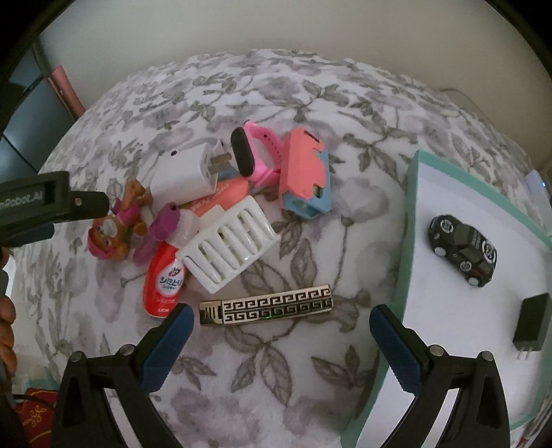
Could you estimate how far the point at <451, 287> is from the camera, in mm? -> 122 mm.
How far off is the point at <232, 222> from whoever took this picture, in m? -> 0.104 m.
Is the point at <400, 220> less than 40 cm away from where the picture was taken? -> Yes.
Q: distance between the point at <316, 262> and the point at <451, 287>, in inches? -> 4.4 in.
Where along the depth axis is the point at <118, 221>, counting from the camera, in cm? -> 14.2 cm.
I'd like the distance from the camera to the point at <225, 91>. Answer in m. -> 0.242 m.
